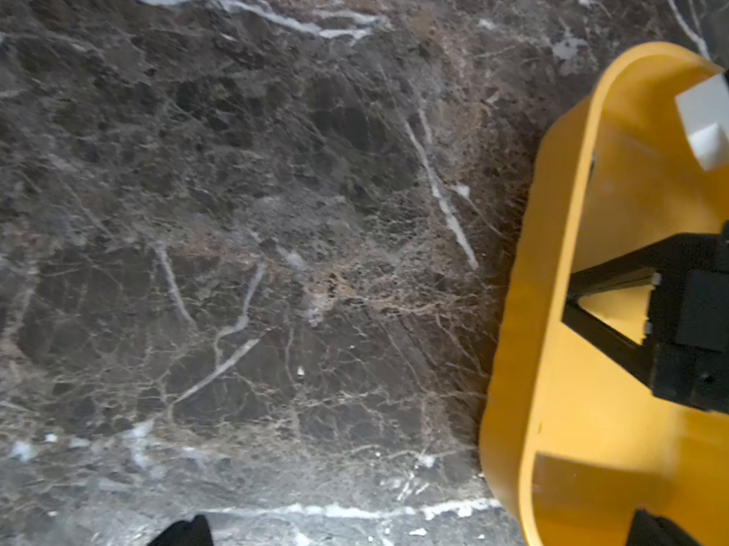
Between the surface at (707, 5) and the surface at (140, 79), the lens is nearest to the surface at (140, 79).
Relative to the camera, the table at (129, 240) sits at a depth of 21.5 centimetres.
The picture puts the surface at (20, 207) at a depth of 20.7 centimetres.
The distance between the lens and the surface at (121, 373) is 21.1 centimetres.
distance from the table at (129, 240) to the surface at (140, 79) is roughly 6.9 centimetres
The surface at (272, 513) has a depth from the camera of 21.9 centimetres.
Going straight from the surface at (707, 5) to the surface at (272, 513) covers 41.1 centimetres.
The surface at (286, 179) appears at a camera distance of 23.0 centimetres.
